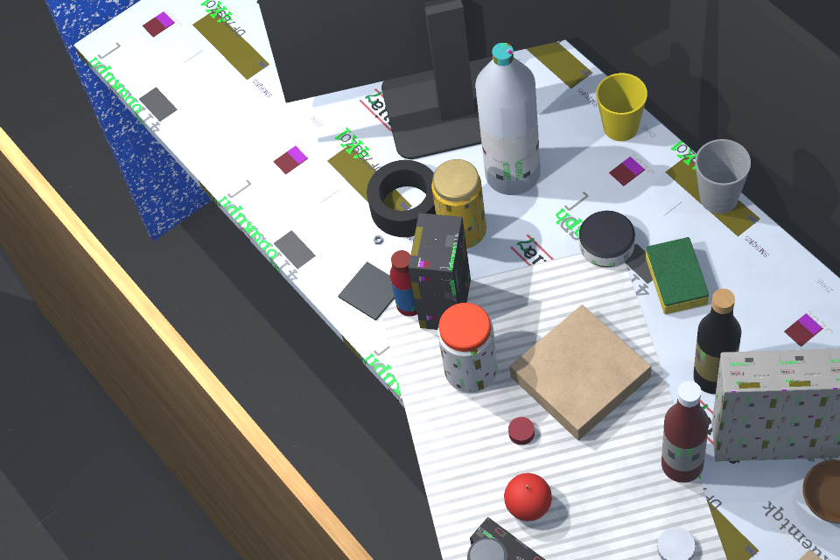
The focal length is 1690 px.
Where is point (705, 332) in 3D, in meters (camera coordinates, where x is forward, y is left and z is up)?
(2.334, -0.394, -0.073)

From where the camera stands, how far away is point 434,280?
242.0cm

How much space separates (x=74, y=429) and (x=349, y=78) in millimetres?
1020

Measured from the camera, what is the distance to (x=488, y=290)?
8.456ft

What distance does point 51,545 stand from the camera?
3.13 meters

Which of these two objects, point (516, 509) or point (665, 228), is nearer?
point (516, 509)

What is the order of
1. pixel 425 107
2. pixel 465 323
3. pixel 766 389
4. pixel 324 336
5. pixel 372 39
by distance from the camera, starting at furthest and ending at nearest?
pixel 324 336
pixel 425 107
pixel 372 39
pixel 465 323
pixel 766 389

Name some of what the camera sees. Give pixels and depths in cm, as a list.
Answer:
- cup [621, 105]: 270.1 cm

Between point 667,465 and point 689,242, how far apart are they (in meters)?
0.37

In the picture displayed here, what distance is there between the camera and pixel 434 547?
10.023ft

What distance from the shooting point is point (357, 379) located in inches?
127.60

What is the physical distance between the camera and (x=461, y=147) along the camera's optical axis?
2710mm

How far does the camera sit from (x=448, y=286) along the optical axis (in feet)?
7.97

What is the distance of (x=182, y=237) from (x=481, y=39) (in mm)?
1046

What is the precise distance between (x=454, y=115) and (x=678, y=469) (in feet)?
2.34

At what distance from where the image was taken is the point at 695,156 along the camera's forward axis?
266.6cm

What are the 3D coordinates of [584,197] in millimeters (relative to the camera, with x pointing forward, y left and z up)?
(2646, -258, 129)

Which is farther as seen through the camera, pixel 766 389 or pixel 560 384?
pixel 560 384
